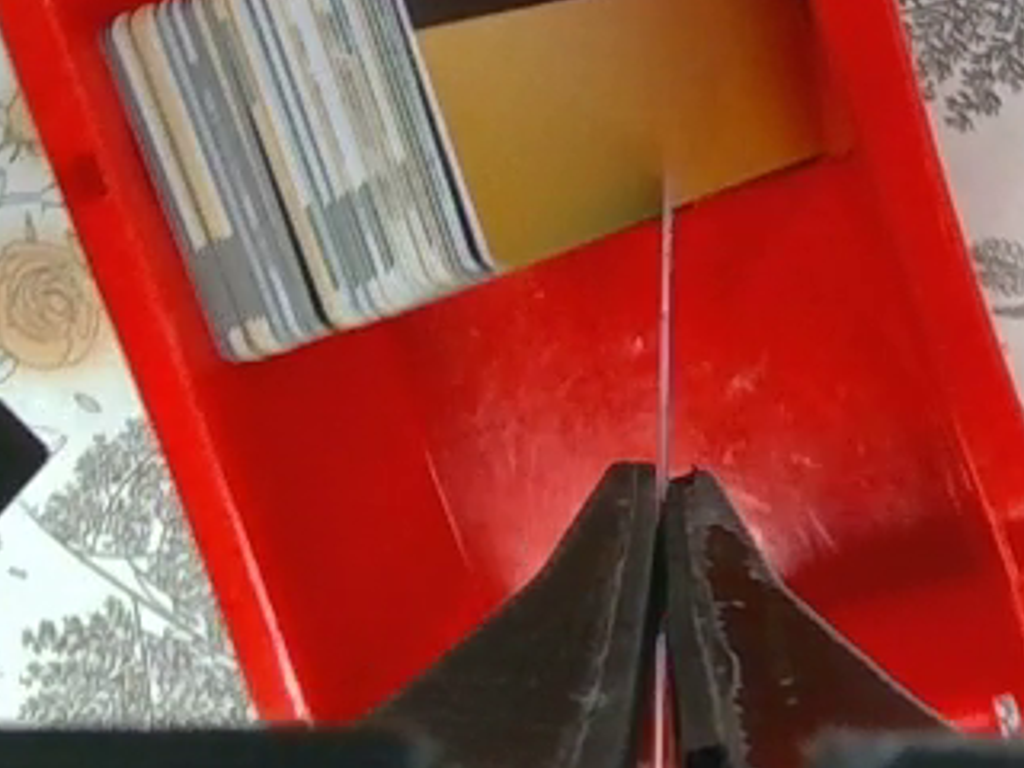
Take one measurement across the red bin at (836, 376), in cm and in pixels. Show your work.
Real span ≈ 11.9 cm
Edge pixels: (170, 472), (946, 181)
Span in the image = sqrt((946 - 170)^2 + (472 - 181)^2) = 829 px
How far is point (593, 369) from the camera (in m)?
0.268
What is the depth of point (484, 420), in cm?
27.1
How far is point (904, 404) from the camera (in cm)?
26.7
